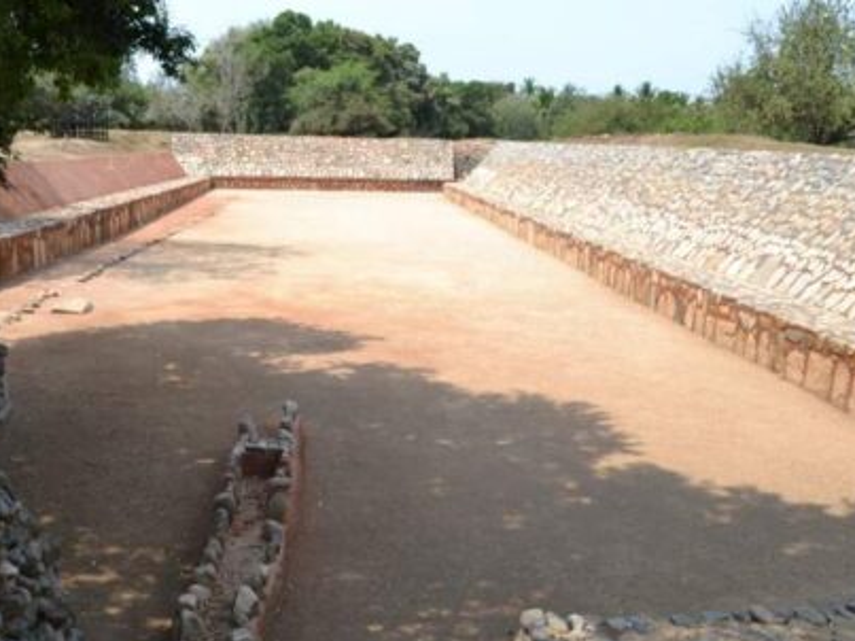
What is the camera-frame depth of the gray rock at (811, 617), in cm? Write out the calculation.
Opposite edges: (793, 611), (829, 620)
True size parallel to the image plane ≈ 17.5 cm
Size in pixels = √((829 - 793)² + (620 - 611)²) = 37 px
Focal length ≈ 1000 px
Distance from the camera = focal length × true size / size in pixels = 1000 × 17.5 / 37 = 473.0 cm
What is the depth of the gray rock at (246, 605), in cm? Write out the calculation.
Opposite edges: (250, 586), (240, 625)
True size parallel to the image plane ≈ 20.4 cm
Size in pixels = √((250 - 240)² + (625 - 586)²) = 40 px
Distance from the camera = focal length × true size / size in pixels = 1000 × 20.4 / 40 = 510.0 cm
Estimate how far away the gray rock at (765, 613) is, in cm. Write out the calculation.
Opposite edges: (748, 612), (783, 619)
True size parallel to the image plane ≈ 16.8 cm
Size in pixels = √((783 - 748)² + (619 - 612)²) = 36 px
Distance from the camera = focal length × true size / size in pixels = 1000 × 16.8 / 36 = 466.7 cm
